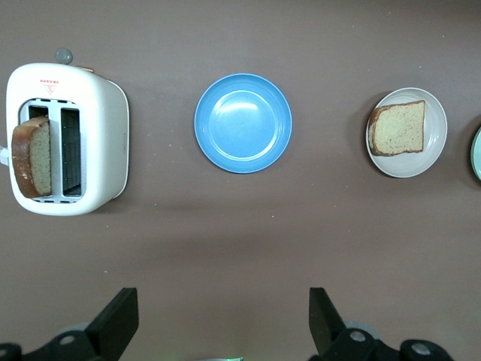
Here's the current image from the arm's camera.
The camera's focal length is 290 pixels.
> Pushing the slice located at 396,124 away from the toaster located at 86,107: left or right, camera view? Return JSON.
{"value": "right"}
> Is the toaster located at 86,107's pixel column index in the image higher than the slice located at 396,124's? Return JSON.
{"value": "no"}
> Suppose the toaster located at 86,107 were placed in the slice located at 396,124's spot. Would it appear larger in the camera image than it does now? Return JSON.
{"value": "no"}
